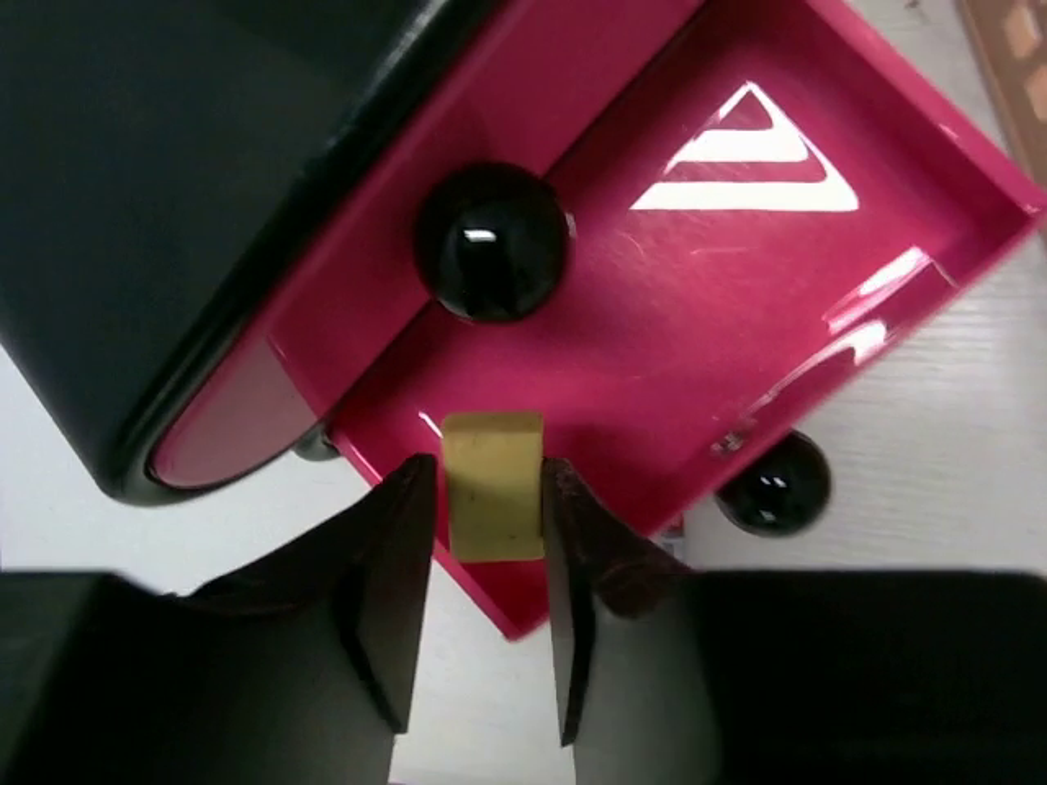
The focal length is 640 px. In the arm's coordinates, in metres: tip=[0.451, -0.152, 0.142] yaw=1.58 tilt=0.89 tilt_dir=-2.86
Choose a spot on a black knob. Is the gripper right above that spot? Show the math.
Black knob: at (493, 228)
Spot straight below the gripper: (488, 470)
Gap right in the image ~ 0.014 m
Gap up in the image ~ 0.048 m
Image right, in the arm's axes = (cos(yaw), sin(yaw)) = (cos(1.58), sin(1.58)) = (-0.009, 1.000)
Image up, in the arm's axes = (-sin(yaw), cos(yaw)) = (-1.000, -0.009)
Move = gap right * image right + gap up * image up = 0.014 * (-0.009, 1.000) + 0.048 * (-1.000, -0.009) = (-0.048, 0.014) m
Goal = tip + move = (0.451, -0.152) + (-0.048, 0.014) = (0.403, -0.138) m
Length of the move = sqrt((-0.048)**2 + 0.014**2) = 0.050 m
Lined up (within 0.02 m)? 0.050 >= 0.02, so no
